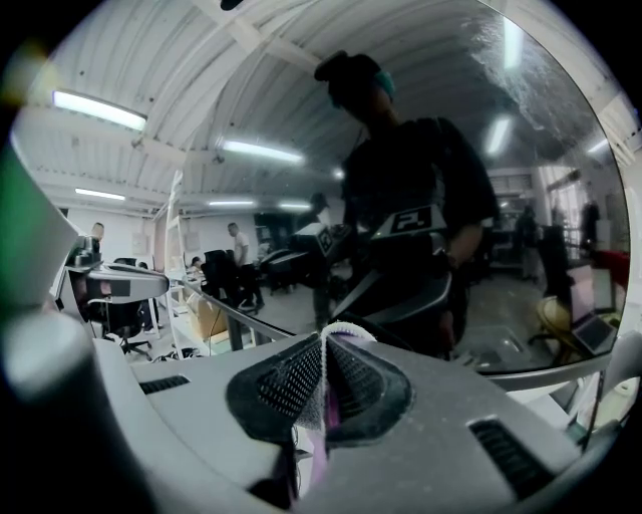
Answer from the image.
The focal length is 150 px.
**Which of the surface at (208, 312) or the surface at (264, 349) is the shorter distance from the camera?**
The surface at (264, 349), by the look of it.

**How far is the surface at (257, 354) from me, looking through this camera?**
Maybe 69 mm.

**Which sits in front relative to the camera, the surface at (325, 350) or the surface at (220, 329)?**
The nearer one is the surface at (325, 350).

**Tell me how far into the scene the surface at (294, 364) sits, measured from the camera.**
The depth is 70 mm.

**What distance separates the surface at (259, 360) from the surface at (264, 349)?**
12 mm or so.

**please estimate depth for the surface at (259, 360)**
Looks like 64 mm.

